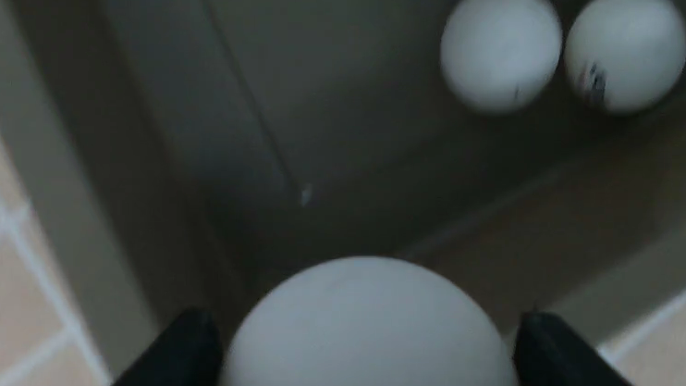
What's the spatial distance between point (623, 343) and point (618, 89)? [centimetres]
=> Around 8.9 centimeters.
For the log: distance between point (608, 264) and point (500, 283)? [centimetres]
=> Around 3.5 centimeters.
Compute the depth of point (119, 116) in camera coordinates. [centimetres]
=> Around 24.2 centimeters.
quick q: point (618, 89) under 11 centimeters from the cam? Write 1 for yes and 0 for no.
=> 0
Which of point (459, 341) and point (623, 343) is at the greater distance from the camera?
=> Point (623, 343).
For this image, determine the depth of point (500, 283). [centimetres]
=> Around 23.1 centimeters.
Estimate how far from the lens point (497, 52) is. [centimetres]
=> Around 26.1 centimeters.
